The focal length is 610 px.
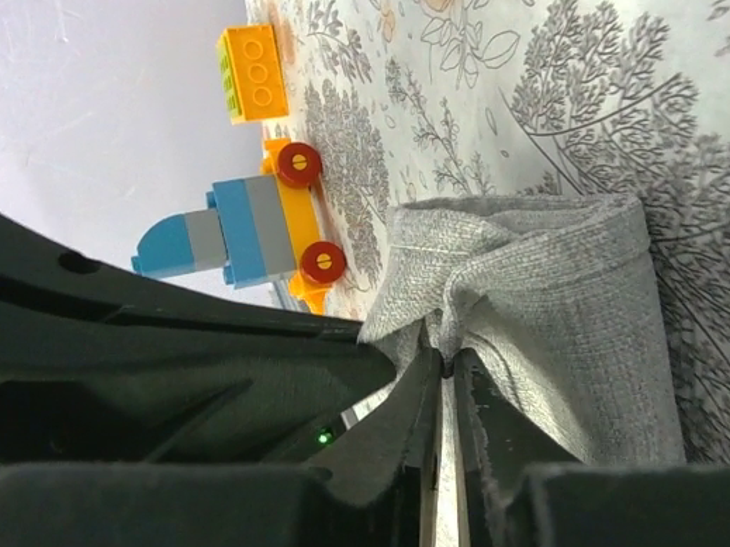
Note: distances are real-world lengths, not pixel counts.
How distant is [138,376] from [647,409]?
11.4cm

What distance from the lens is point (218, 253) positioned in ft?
1.262

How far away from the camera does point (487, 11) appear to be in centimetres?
16.4

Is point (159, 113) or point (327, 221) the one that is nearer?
point (327, 221)

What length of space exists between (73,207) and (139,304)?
1.825 feet

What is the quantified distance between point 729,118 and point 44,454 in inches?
6.39

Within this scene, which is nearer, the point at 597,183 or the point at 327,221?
the point at 597,183

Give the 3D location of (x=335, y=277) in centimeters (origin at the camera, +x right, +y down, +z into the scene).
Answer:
(-1.7, 0.3, 38.3)

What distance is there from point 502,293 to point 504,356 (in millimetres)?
18

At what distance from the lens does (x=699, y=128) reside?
0.103 metres

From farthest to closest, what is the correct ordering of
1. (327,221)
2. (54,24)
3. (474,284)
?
(54,24) > (327,221) > (474,284)

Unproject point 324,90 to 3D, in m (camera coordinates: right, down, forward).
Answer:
(-0.022, -0.102, 0.347)

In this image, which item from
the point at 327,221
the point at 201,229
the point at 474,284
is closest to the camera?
the point at 474,284

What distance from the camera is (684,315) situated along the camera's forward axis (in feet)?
0.378

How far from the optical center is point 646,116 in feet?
0.377

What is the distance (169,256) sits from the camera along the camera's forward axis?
0.379 m

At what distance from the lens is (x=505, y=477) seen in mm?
69

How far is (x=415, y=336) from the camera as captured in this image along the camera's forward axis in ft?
0.492

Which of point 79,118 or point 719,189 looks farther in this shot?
point 79,118

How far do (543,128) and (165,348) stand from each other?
105 mm

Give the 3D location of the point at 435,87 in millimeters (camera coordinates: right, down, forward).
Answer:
(24, -63, 207)

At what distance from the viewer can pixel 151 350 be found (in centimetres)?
14.6

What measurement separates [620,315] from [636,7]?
6.0 cm
